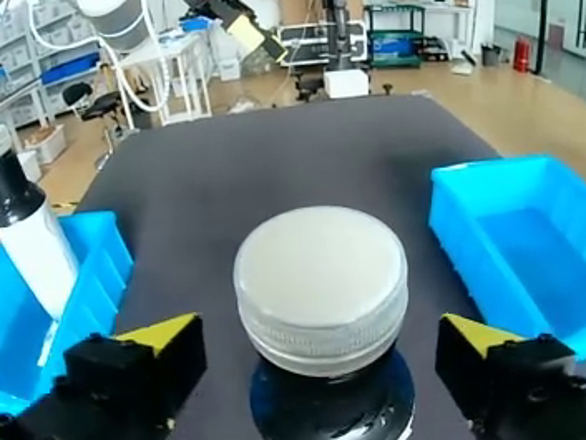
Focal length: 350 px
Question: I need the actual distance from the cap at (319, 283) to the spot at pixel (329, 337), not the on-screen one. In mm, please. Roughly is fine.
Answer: Around 13 mm

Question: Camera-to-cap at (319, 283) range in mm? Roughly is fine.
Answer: Around 77 mm

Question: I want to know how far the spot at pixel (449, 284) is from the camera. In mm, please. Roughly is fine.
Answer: Around 303 mm

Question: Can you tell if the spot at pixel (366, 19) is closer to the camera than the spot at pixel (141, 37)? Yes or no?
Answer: No

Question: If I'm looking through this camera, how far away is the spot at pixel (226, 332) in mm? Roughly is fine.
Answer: Around 294 mm

